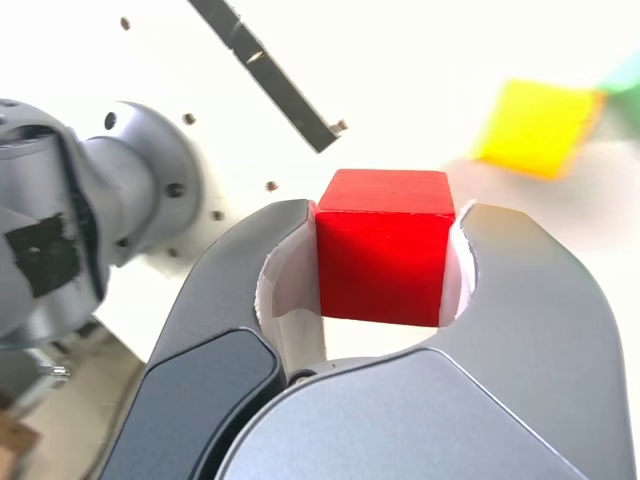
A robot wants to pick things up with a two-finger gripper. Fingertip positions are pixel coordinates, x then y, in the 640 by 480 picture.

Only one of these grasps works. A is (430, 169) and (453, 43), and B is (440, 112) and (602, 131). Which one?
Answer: B

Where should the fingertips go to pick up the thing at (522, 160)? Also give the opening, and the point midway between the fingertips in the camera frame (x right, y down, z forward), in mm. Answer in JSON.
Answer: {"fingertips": [[477, 171], [577, 55]], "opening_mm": 69, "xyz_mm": [107, -63, 202]}

